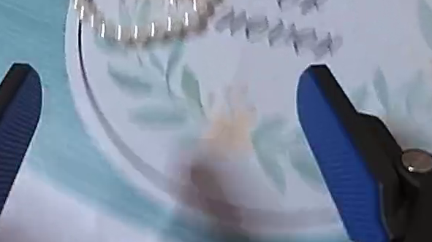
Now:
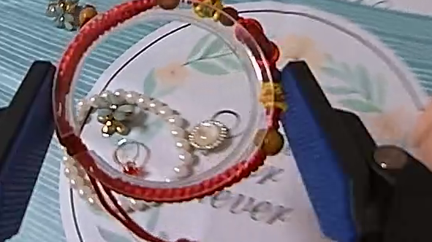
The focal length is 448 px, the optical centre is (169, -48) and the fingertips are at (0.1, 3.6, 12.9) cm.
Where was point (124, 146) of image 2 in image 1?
out of view
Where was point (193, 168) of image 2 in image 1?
out of view
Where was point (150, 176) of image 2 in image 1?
[173, 7]
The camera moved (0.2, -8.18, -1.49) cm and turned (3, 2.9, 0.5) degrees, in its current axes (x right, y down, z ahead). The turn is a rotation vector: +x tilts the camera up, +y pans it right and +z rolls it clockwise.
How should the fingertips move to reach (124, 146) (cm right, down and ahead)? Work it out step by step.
Match in image 1: out of view, so can't triangulate
Estimated depth ≈ 22.5 cm
Right of the camera ≈ -2.4 cm
Down from the camera ≈ 10.5 cm
Offset = (right, down, depth) - fingertips = (-2.4, 10.5, 22.5) - (0.1, 3.6, 12.9) = (-2.5, 6.9, 9.6) cm
Between the fingers? no
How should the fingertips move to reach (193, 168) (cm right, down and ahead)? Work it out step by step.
Match in image 1: out of view, so can't triangulate
Estimated depth ≈ 21.1 cm
Right of the camera ≈ 1.2 cm
Down from the camera ≈ 11.1 cm
Offset = (right, down, depth) - fingertips = (1.2, 11.1, 21.1) - (0.1, 3.6, 12.9) = (1.1, 7.5, 8.2) cm
Between the fingers? no
